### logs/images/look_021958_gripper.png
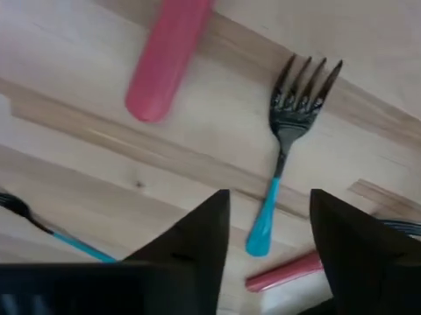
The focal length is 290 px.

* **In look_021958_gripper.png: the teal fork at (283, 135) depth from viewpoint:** 14 cm.
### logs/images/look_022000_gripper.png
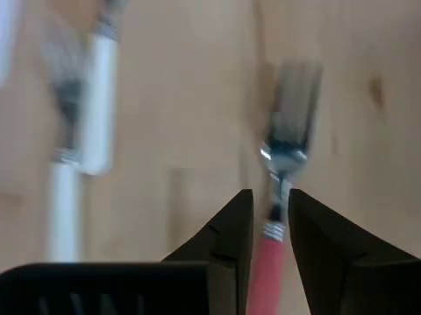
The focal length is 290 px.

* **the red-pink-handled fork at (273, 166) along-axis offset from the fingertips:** 6 cm.
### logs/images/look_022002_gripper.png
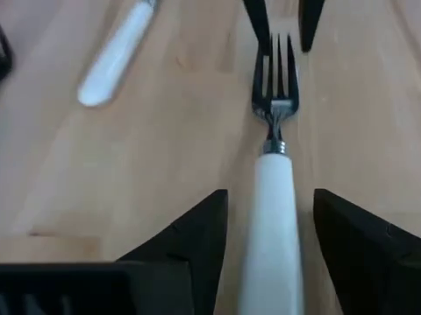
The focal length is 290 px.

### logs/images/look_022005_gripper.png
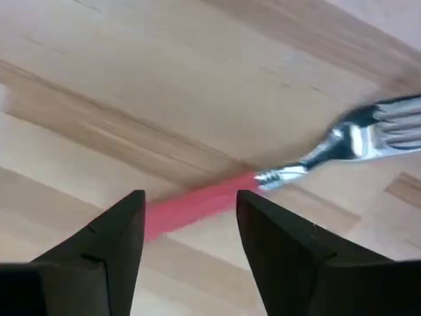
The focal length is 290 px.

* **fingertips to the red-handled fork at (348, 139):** Right by 7 cm, up by 2 cm, forward by 3 cm.
